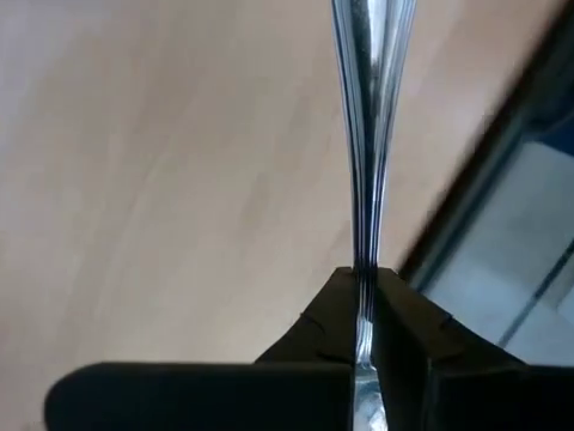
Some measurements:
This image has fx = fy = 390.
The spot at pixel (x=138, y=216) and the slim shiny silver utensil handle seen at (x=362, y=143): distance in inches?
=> 3.7
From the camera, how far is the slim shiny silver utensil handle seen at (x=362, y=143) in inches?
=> 3.3
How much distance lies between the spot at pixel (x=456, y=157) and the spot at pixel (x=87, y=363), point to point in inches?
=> 7.3
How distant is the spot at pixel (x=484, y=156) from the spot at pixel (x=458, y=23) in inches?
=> 2.5
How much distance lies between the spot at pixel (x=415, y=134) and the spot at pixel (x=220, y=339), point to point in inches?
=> 5.0
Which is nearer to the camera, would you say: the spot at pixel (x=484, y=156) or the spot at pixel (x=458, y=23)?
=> spot at pixel (x=458, y=23)
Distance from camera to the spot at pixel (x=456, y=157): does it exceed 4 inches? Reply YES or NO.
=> YES
